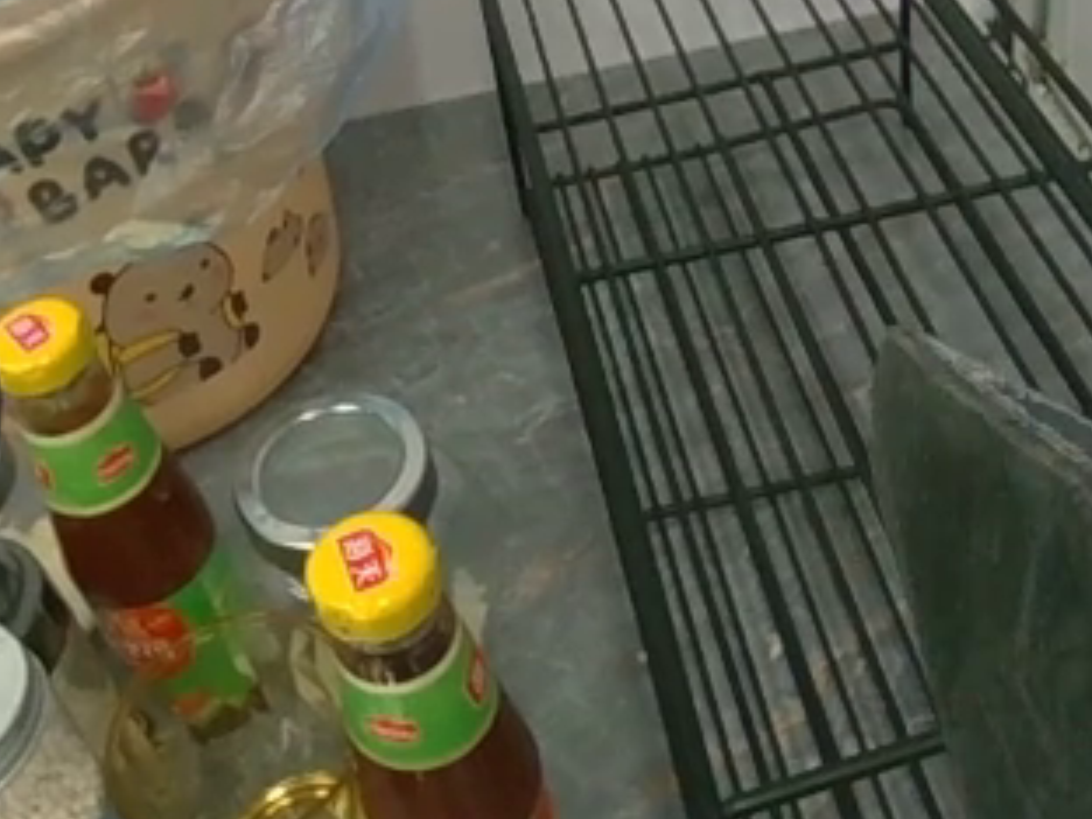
Prompt: How far is the yellow-capped bottle at column 453, row 792 from where the picture was taken? Roughly is fine.
Response: about 16 inches

Prompt: Taking depth into account, what's the distance between the yellow cap at column 369, row 572 and the yellow-capped bottle at column 453, row 792? Roughly is fine.
Response: about 3 inches

Prompt: 1.8 inches: is the yellow cap at column 369, row 572 wider than that?
Response: no

Prompt: I'd like the distance from the camera to the yellow cap at column 369, row 572. Roughly is fine.
Response: about 15 inches

